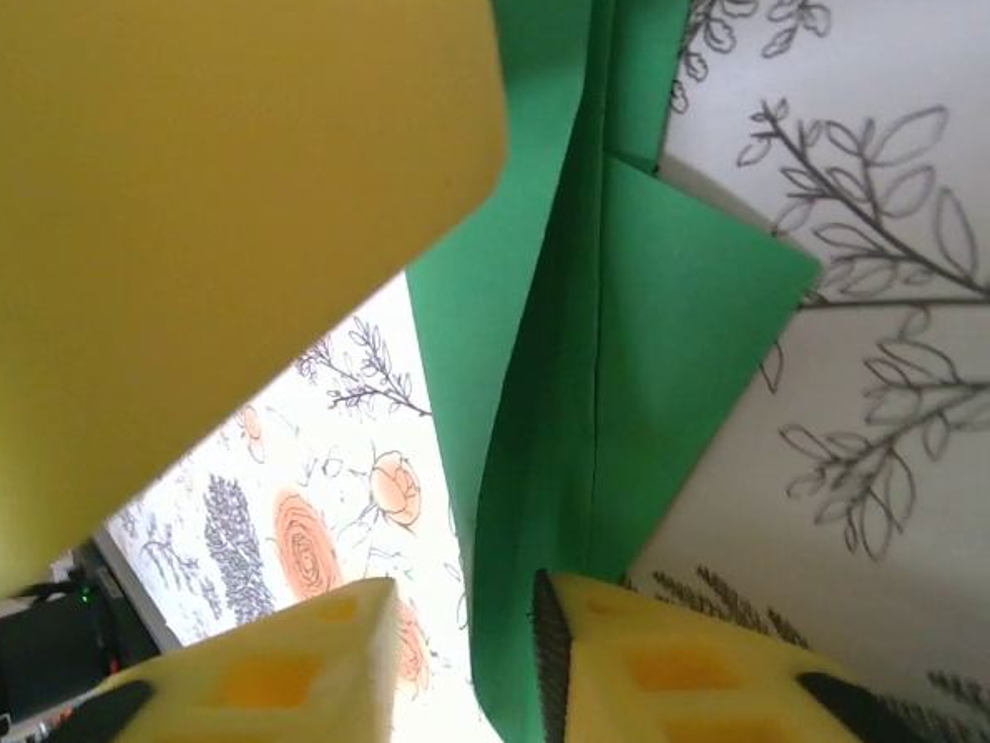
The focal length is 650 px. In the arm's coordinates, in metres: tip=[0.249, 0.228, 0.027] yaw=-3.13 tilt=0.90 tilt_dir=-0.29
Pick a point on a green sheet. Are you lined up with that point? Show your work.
Green sheet: pixel (600, 314)
Where the gripper would land if it went straight down: (509, 585)
Offset right in the image ≈ 0.011 m
Offset up in the image ≈ 0.042 m
Image right, in the arm's axes = (cos(yaw), sin(yaw)) = (cos(-3.13), sin(-3.13)) = (-1.000, -0.012)
Image up, in the arm's axes = (-sin(yaw), cos(yaw)) = (0.012, -1.000)
Move = offset right * image right + offset up * image up = 0.011 * (-1.000, -0.012) + 0.042 * (0.012, -1.000) = (-0.010, -0.042) m
New position = tip + move = (0.249, 0.228) + (-0.010, -0.042) = (0.239, 0.186) m
Length of the move = sqrt((-0.010)^2 + (-0.042)^2) = 0.043 m
Lined up (within 0.02 m)? 0.043 >= 0.02, so no
